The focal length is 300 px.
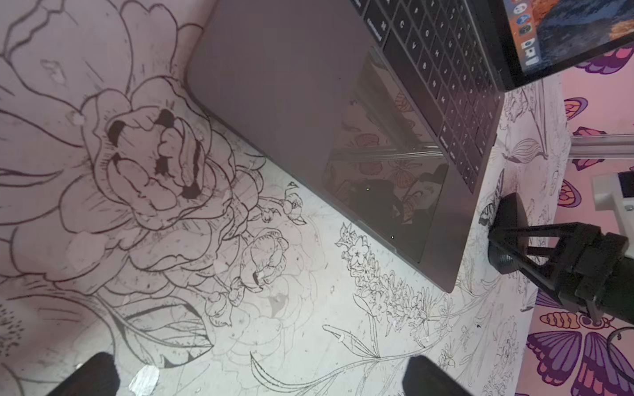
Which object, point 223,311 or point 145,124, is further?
point 223,311

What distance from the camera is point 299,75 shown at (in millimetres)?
147

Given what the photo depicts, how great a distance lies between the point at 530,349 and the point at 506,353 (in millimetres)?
178

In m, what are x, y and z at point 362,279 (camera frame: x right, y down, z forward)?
(0.029, 0.054, 0.218)

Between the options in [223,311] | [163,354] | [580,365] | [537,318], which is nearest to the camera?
[163,354]

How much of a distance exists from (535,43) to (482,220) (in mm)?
175

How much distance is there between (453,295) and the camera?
34.8 cm

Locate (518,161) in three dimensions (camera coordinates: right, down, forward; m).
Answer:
(0.272, -0.048, 0.474)

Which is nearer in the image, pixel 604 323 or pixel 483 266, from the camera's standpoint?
pixel 483 266

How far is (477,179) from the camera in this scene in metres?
0.335

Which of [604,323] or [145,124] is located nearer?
[145,124]

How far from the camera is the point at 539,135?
21.36 inches

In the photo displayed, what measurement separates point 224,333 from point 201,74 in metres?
0.110

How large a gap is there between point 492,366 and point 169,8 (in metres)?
0.574

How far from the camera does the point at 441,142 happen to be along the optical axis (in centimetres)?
26.7

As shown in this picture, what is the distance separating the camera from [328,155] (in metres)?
0.168

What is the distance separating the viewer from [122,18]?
9.4 centimetres

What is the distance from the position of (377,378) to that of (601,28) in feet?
1.116

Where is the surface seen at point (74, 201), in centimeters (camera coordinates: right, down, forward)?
(-8.2, 0.1, 8.7)

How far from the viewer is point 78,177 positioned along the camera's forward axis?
0.088 metres

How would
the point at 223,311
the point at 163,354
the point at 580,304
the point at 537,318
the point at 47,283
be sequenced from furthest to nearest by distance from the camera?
the point at 537,318
the point at 580,304
the point at 223,311
the point at 163,354
the point at 47,283

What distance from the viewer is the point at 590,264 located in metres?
0.339

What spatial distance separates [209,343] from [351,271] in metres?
0.107
